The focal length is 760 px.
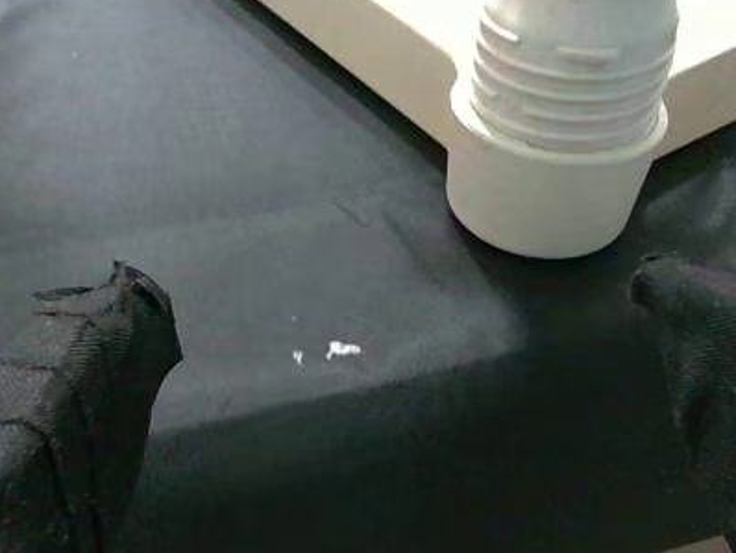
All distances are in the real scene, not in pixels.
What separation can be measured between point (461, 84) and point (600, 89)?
1.49 inches

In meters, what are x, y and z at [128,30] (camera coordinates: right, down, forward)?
(-0.099, -0.101, 0.303)

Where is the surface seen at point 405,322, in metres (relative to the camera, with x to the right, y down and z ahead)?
(0.009, 0.011, 0.187)

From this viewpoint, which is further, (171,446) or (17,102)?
(17,102)

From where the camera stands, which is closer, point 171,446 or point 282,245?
point 171,446

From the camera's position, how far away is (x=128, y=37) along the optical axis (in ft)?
0.974

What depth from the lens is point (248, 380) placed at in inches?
6.87

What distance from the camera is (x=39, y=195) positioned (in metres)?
0.224

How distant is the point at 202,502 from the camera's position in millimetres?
165

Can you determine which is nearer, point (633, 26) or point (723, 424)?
point (723, 424)

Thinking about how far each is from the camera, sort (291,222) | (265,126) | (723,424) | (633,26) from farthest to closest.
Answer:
(265,126)
(291,222)
(633,26)
(723,424)

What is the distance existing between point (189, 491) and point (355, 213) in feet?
0.295

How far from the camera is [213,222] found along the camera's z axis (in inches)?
8.44

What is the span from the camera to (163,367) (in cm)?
10.0

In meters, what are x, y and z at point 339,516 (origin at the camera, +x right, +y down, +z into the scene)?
(-0.007, 0.056, 0.179)

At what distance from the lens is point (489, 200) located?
0.188 m

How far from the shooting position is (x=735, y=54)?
0.199 metres

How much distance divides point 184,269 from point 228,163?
0.159ft

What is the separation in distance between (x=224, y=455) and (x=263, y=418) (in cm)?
1.1

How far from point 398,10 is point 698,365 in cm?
17.2

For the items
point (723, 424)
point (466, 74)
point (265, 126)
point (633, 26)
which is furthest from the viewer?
point (265, 126)

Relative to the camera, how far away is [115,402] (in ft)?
0.271
